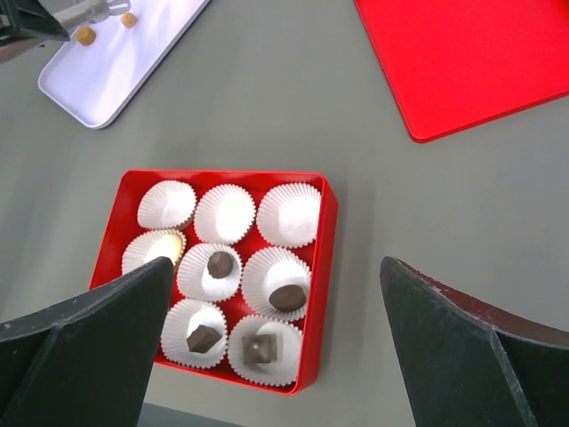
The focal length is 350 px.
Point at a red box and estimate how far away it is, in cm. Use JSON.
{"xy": [324, 267], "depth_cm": 34.7}
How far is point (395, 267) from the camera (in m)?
0.132
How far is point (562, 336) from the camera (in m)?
0.069
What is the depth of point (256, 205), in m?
0.396
